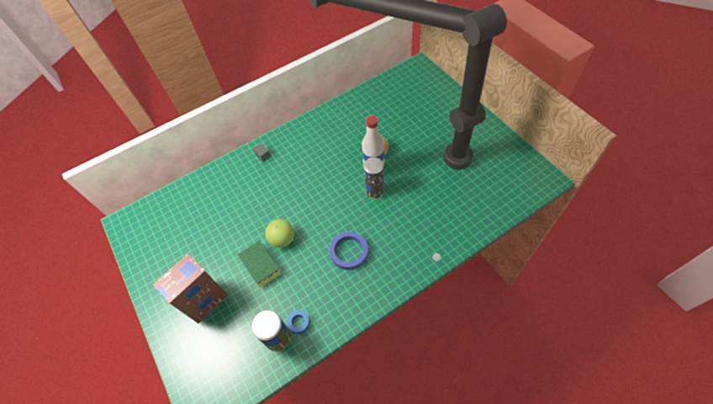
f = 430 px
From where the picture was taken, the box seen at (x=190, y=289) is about 0.962 m away.
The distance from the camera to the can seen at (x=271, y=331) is 0.929 m.
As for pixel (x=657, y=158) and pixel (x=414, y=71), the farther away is pixel (x=657, y=158).
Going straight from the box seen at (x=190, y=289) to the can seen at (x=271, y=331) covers 0.209 m.
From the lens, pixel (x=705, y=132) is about 2.266 m away.
